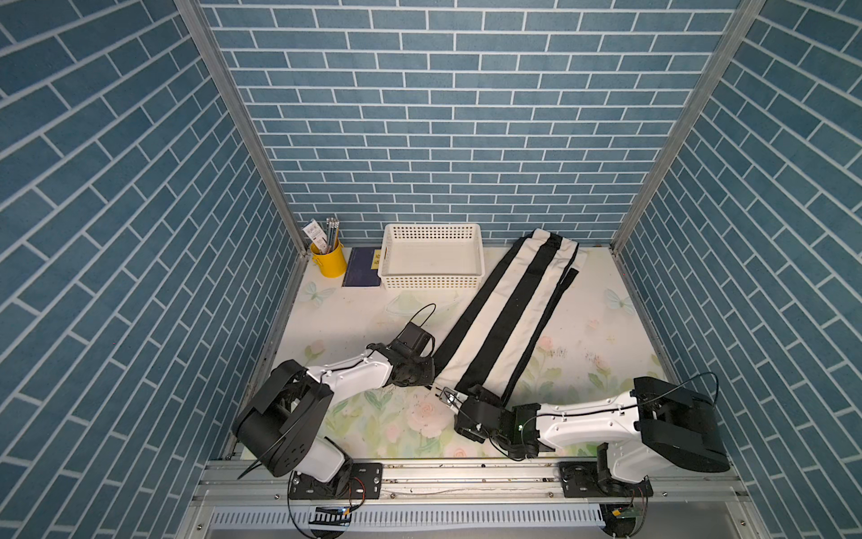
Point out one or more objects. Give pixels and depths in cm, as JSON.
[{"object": "white paper tag in cup", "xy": [315, 232], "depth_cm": 105.8}, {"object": "white plastic basket", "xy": [414, 255], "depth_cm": 120.0}, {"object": "yellow pen cup", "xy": [333, 263], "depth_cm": 108.4}, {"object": "white vent grille strip", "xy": [414, 511], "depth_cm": 71.8}, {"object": "dark blue notebook", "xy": [360, 272], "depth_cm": 113.2}, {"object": "pens in cup", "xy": [332, 224], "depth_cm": 104.4}]
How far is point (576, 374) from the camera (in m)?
0.926
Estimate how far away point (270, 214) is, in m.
1.064
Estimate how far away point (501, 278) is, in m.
1.119
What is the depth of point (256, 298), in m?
0.974
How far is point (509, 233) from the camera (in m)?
1.225
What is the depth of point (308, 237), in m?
1.058
